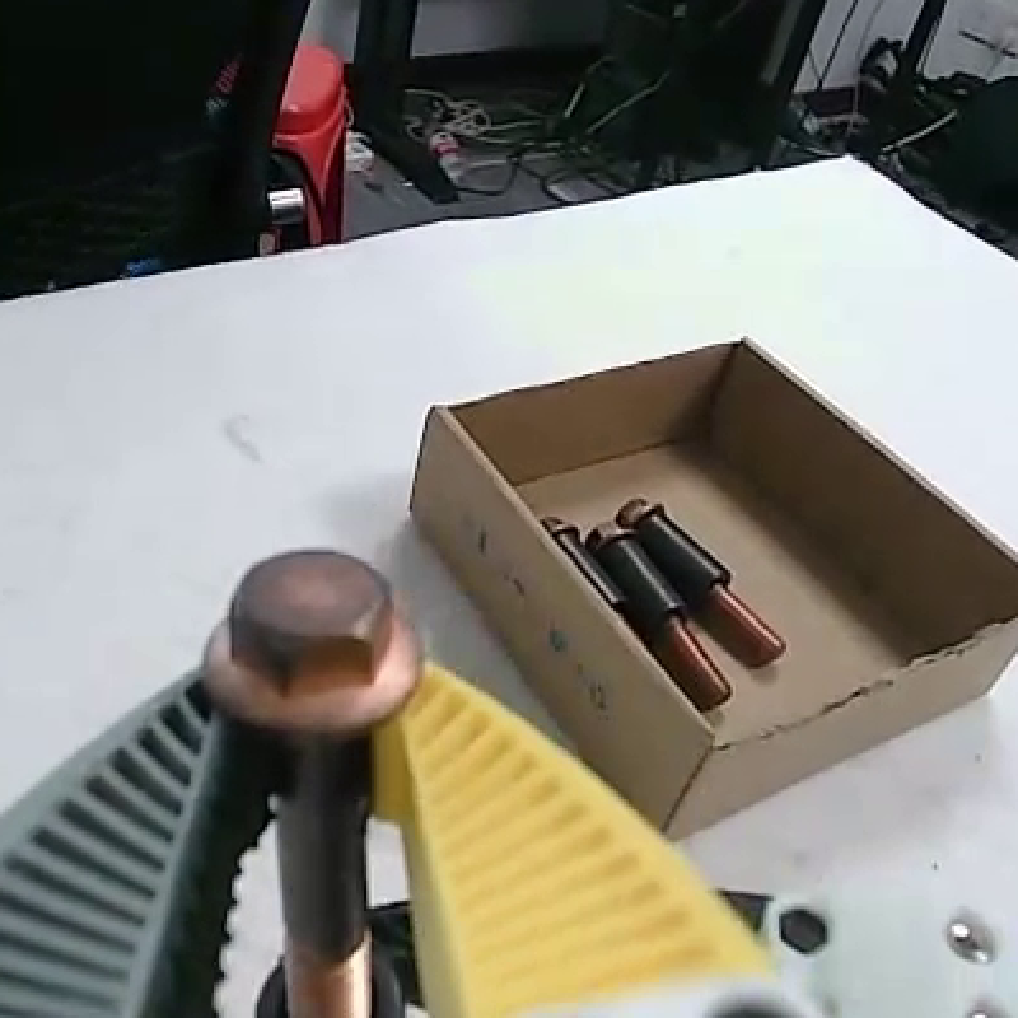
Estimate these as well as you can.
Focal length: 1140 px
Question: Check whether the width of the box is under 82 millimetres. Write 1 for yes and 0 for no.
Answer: 0

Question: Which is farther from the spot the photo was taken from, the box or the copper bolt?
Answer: box

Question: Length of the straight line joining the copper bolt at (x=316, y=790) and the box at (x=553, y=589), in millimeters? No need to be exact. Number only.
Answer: 241

